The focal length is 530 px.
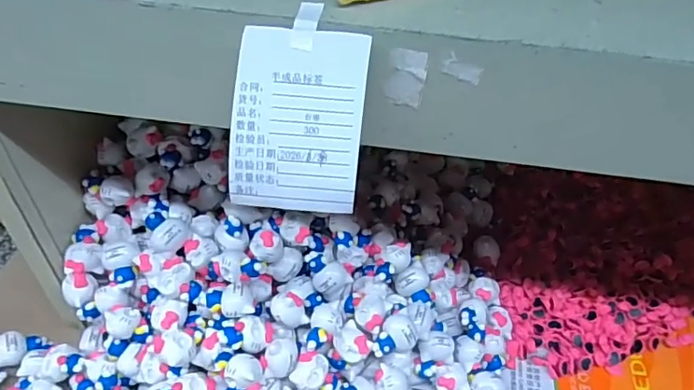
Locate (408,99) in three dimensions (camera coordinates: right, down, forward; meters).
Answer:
(0.027, -0.042, 0.236)

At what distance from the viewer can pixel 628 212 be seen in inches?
20.06

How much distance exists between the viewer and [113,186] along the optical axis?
378mm

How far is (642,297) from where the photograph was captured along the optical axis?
0.433 m

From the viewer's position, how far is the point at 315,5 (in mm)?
227

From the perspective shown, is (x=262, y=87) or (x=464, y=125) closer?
(x=262, y=87)

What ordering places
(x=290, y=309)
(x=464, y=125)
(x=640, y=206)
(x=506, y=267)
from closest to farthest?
(x=464, y=125), (x=290, y=309), (x=506, y=267), (x=640, y=206)

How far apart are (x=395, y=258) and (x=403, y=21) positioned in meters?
0.201

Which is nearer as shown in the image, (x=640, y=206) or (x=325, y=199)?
(x=325, y=199)

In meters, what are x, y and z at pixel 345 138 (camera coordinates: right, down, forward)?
(0.000, -0.022, 0.212)

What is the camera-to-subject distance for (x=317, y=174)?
21.3 cm

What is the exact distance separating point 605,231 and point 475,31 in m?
0.348

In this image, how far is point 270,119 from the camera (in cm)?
21.3

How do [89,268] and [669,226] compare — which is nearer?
[89,268]

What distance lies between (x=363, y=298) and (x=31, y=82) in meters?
0.234

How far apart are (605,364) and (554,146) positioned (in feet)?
0.785

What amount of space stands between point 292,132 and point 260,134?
0.50 inches

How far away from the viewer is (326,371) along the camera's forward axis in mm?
344

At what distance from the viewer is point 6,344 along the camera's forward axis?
0.399 meters

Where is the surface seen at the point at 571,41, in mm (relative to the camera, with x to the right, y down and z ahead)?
(91, -62, 214)

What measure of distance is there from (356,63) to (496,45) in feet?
0.186

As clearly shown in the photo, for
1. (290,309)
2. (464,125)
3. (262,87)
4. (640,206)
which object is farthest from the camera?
(640,206)

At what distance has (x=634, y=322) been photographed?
420 mm
